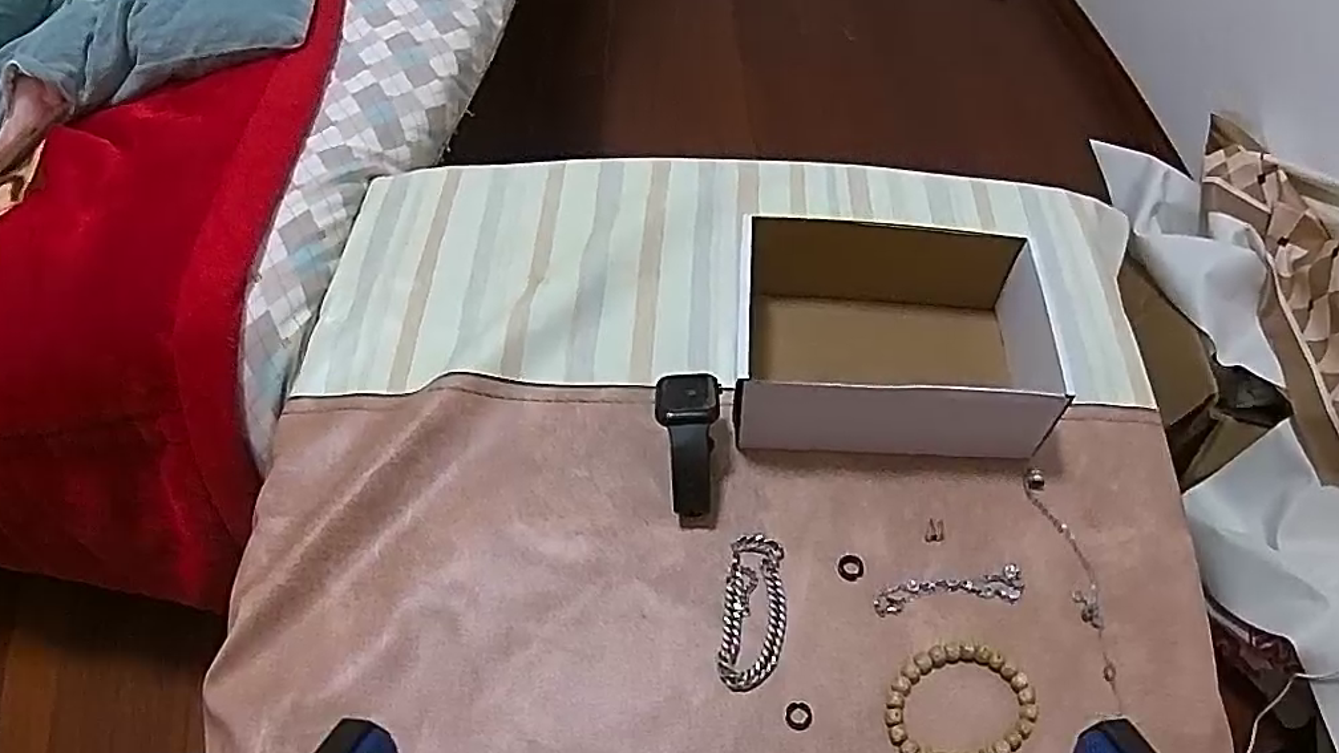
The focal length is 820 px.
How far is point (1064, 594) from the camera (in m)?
0.435
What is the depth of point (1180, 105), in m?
1.160
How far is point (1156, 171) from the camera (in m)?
0.946
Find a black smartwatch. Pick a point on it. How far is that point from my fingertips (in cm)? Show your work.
Where the fingertips would meet: at (728, 699), depth: about 13.1 cm
Black smartwatch: at (691, 397), depth: about 43.0 cm
Forward = object depth - fingertip depth = 43.0 - 13.1 = 29.9 cm
Right of the fingertips: about -2.0 cm
Down from the fingertips: about -8.2 cm
Distance = sqrt(forward^2 + right^2 + down^2) = sqrt(29.9^2 + (-2.0)^2 + (-8.2)^2) = 31.1 cm
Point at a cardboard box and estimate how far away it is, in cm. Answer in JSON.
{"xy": [882, 337], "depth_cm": 50.9}
